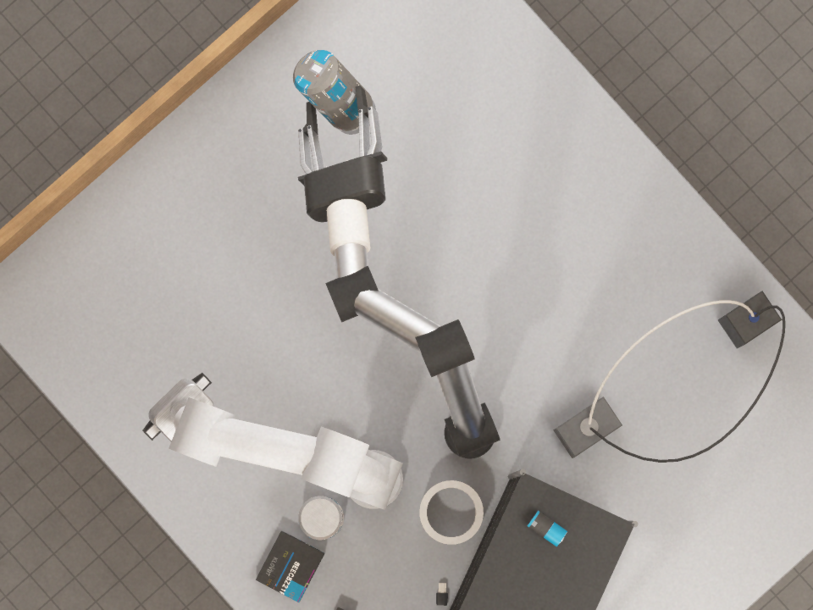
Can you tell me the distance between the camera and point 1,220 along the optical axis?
511.3cm

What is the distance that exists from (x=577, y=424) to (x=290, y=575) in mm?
498

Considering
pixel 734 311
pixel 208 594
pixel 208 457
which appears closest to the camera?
pixel 208 457

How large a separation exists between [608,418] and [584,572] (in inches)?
18.63

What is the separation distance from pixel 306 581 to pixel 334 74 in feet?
2.607

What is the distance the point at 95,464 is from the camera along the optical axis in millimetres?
5080

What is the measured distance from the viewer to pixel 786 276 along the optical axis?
5.102 meters

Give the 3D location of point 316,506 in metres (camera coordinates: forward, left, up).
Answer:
(4.205, 0.136, -0.303)

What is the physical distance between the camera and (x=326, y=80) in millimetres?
4056

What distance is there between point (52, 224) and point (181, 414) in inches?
25.36

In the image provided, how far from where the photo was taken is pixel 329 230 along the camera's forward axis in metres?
4.016

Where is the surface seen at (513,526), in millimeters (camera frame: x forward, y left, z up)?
(3843, -147, -305)

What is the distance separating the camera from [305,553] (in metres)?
4.294

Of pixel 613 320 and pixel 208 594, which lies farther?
pixel 208 594

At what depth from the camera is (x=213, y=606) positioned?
5060 mm

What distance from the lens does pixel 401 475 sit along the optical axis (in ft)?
14.101

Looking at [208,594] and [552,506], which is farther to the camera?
[208,594]
